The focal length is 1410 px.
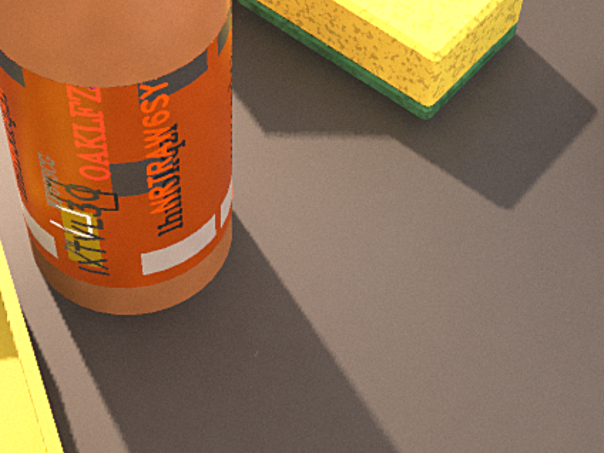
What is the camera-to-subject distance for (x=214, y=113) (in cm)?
37.3

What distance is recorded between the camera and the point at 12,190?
451mm

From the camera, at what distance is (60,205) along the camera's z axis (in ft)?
1.265

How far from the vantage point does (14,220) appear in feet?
1.457

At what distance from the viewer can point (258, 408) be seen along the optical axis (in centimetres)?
40.9

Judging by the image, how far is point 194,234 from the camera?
40.5 centimetres

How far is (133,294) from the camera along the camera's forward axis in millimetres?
416

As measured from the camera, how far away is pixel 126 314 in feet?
1.395

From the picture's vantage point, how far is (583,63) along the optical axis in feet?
1.611
